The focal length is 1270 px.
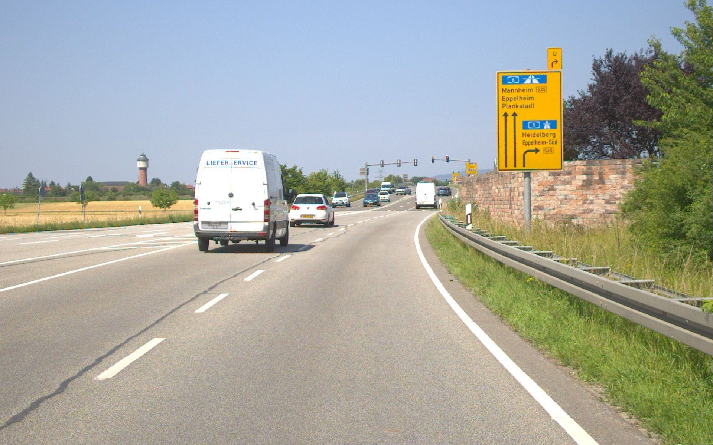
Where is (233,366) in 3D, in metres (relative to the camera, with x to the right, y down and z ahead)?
(-1.08, 1.31, 11.31)

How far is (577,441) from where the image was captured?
8.00 m

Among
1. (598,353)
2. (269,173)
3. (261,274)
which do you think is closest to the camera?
(598,353)

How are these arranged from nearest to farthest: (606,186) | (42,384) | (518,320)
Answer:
1. (42,384)
2. (518,320)
3. (606,186)

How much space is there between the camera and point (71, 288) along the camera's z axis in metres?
20.0

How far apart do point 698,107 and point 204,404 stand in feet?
70.6

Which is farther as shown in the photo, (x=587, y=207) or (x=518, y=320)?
(x=587, y=207)

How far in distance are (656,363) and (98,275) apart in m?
14.6

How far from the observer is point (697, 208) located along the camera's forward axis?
23.3 metres

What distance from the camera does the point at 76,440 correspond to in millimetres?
7929

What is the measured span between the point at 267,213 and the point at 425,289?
1134 centimetres

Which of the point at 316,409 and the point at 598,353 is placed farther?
the point at 598,353

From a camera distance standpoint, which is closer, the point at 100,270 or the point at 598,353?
the point at 598,353

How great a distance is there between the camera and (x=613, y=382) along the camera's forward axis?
403 inches

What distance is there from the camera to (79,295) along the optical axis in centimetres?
1881

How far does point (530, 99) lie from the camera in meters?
37.0

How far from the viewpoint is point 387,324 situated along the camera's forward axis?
15062 millimetres

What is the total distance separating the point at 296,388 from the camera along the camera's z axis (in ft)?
33.0

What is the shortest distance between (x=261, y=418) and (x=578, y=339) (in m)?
5.02

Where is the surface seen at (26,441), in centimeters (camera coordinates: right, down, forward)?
(-203, 137, 787)

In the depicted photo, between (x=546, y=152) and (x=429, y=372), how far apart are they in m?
26.7

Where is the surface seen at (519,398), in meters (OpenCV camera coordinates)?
(1.26, 1.36, 9.69)

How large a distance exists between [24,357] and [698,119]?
2020 cm
